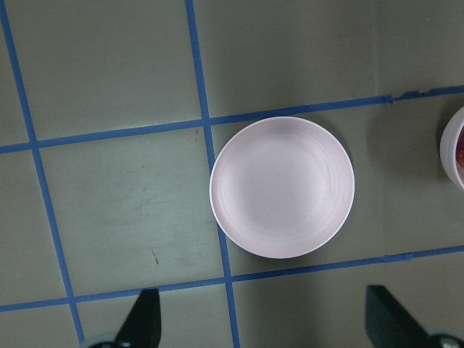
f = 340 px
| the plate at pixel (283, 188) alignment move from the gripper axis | right by 0.058m, then up by 0.004m |
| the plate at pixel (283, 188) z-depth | 0.483m |
